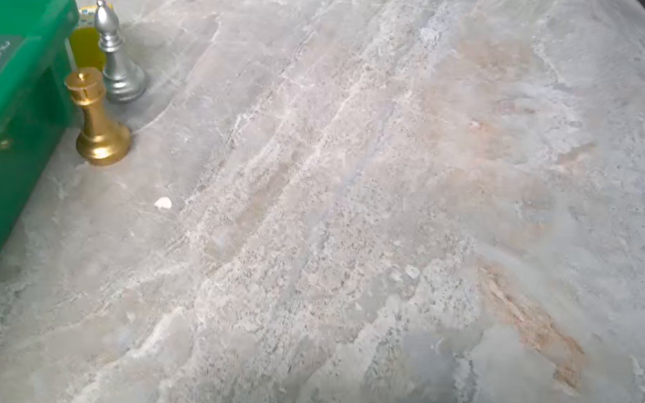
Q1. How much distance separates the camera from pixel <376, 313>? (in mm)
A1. 192 millimetres

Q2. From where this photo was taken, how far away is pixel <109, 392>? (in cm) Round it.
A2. 16 centimetres

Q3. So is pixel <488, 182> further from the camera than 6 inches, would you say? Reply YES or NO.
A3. YES

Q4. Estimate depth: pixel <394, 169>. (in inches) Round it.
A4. 10 inches

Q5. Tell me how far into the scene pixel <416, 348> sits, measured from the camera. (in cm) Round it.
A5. 18 centimetres

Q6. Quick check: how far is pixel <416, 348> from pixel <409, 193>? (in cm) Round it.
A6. 7 centimetres

